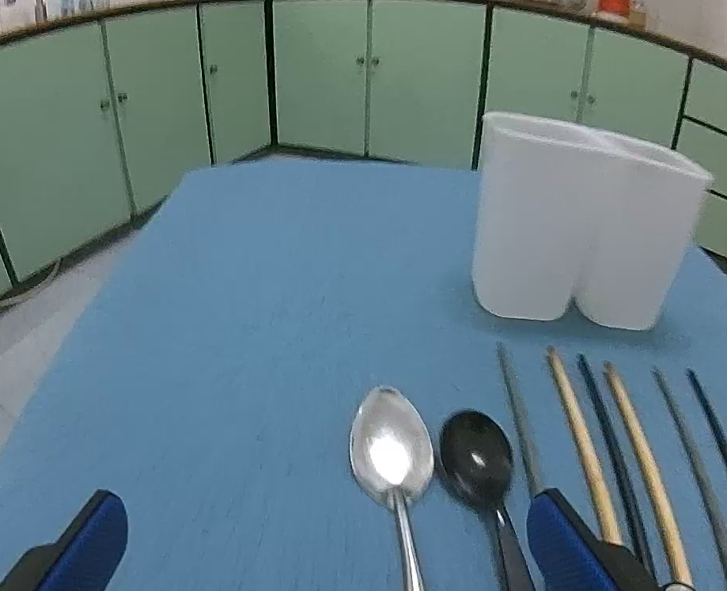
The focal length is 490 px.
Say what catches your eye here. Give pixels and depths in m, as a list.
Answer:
- black spoon [484,469]: 0.198 m
- blue tablecloth [231,335]: 0.292 m
- large silver spoon [399,501]: 0.197 m
- white two-compartment holder [579,224]: 0.279 m

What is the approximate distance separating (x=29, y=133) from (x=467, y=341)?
134.8 centimetres

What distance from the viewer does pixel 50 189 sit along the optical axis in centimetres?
119.7

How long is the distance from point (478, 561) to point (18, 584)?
171 mm

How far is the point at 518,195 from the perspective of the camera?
27.6cm

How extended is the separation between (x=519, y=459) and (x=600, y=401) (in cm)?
6.9

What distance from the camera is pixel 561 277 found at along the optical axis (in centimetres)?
30.0

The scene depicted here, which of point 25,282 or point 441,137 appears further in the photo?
point 441,137

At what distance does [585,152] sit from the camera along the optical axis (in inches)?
9.86

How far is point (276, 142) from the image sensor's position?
87.68 inches

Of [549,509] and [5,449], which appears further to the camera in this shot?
[5,449]

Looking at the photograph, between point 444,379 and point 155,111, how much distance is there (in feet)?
5.20

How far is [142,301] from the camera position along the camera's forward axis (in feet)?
1.05

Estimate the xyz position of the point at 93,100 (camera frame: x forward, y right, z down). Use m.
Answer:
(1.230, -0.791, -0.623)

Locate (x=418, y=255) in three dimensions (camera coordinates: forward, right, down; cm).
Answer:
(38.3, 4.3, -3.2)

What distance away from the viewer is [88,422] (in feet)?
0.74

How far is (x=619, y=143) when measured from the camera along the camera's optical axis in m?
0.30

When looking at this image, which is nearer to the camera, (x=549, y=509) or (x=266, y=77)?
(x=549, y=509)
